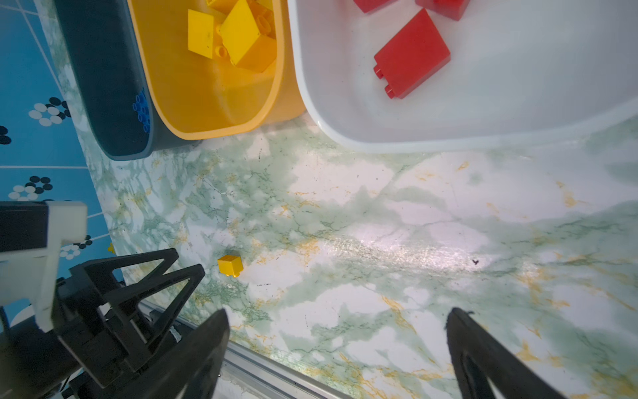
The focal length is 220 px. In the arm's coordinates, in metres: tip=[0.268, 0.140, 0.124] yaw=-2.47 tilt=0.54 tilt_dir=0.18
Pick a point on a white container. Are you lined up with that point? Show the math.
White container: at (537, 80)
Spot straight below the gripper: (394, 228)
Gap right in the picture ≈ 0.078 m
Gap up in the picture ≈ 0.103 m
Picture right, in the arm's axes = (cos(yaw), sin(yaw)) = (cos(-2.47), sin(-2.47)) = (-0.783, -0.622)
Picture up, in the arm's axes = (-sin(yaw), cos(yaw)) = (0.622, -0.783)
Move = gap right × picture right + gap up × picture up = 0.078 × (-0.783, -0.622) + 0.103 × (0.622, -0.783) = (0.003, -0.129) m
Target = tip + move = (0.268, 0.140) + (0.003, -0.129) = (0.271, 0.011) m
Distance to move = √(0.003² + (-0.129)²) = 0.129 m
Lined up (within 0.02 m)? 0.129 ≥ 0.02, so no
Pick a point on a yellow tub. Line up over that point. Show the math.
Yellow tub: at (213, 98)
Spot straight below the gripper: (394, 228)
Gap right in the picture ≈ -0.206 m
Gap up in the picture ≈ 0.114 m
Picture right, in the arm's axes = (cos(yaw), sin(yaw)) = (cos(-2.47), sin(-2.47)) = (-0.783, -0.622)
Picture up, in the arm's axes = (-sin(yaw), cos(yaw)) = (0.622, -0.783)
Move = gap right × picture right + gap up × picture up = -0.206 × (-0.783, -0.622) + 0.114 × (0.622, -0.783) = (0.232, 0.039) m
Target = tip + move = (0.268, 0.140) + (0.232, 0.039) = (0.500, 0.179) m
Distance to move = √(0.232² + 0.039²) = 0.235 m
Already lined up (within 0.02 m)? 0.235 ≥ 0.02, so no
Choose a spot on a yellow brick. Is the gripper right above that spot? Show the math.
Yellow brick: at (229, 262)
Spot straight below the gripper: (394, 228)
Gap right in the picture ≈ -0.216 m
Gap up in the picture ≈ -0.080 m
Picture right, in the arm's axes = (cos(yaw), sin(yaw)) = (cos(-2.47), sin(-2.47)) = (-0.783, -0.622)
Picture up, in the arm's axes = (-sin(yaw), cos(yaw)) = (0.622, -0.783)
Move = gap right × picture right + gap up × picture up = -0.216 × (-0.783, -0.622) + (-0.080) × (0.622, -0.783) = (0.119, 0.197) m
Target = tip + move = (0.268, 0.140) + (0.119, 0.197) = (0.387, 0.337) m
Distance to move = √(0.119² + 0.197²) = 0.230 m
Lined up (within 0.02 m)? 0.230 ≥ 0.02, so no
